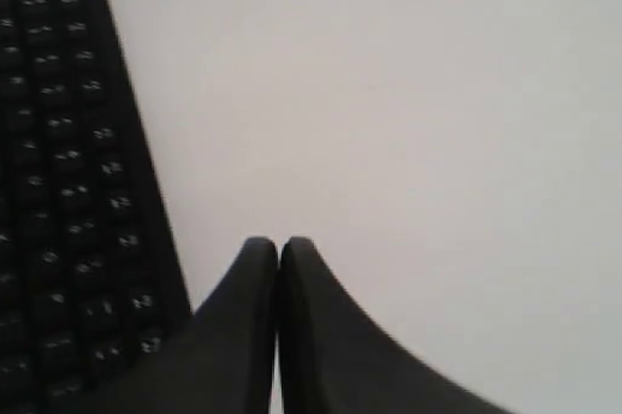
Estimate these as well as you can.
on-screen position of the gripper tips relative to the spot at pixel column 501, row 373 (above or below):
above
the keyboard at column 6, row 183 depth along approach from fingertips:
16.3 cm
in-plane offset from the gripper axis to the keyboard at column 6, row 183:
12.7 cm left; 4.4 cm down
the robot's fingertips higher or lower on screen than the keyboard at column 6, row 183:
lower
